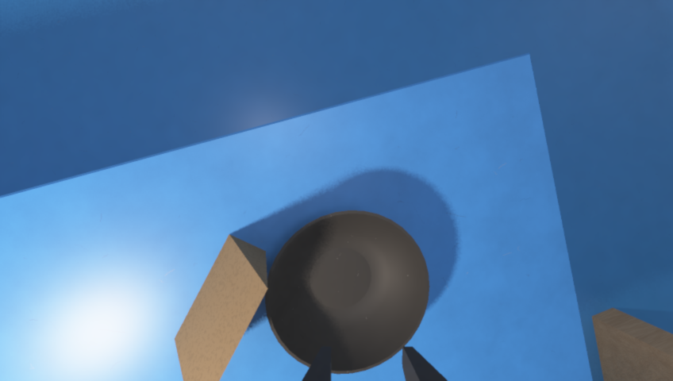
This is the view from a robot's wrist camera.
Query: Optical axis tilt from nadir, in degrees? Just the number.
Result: 13
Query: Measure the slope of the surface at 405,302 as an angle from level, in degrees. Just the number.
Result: 55
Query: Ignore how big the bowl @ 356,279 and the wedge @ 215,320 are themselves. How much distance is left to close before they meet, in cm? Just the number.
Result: 0.5
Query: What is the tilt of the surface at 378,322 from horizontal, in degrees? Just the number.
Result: 46
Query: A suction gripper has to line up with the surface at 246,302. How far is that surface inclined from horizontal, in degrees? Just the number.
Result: 70
